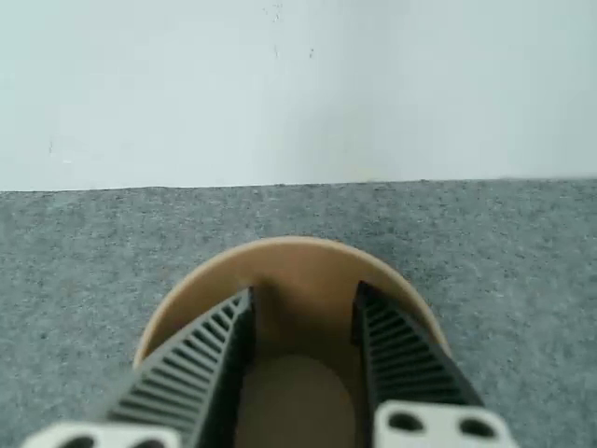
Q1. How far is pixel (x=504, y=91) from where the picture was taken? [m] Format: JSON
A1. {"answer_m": 0.266}

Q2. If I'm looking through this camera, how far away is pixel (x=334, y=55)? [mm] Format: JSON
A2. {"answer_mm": 255}

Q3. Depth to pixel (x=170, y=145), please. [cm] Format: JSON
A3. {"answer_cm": 28.1}

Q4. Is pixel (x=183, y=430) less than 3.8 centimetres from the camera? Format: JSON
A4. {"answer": false}

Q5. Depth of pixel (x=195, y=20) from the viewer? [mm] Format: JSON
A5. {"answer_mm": 239}

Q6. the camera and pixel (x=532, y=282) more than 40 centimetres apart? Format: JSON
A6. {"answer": false}

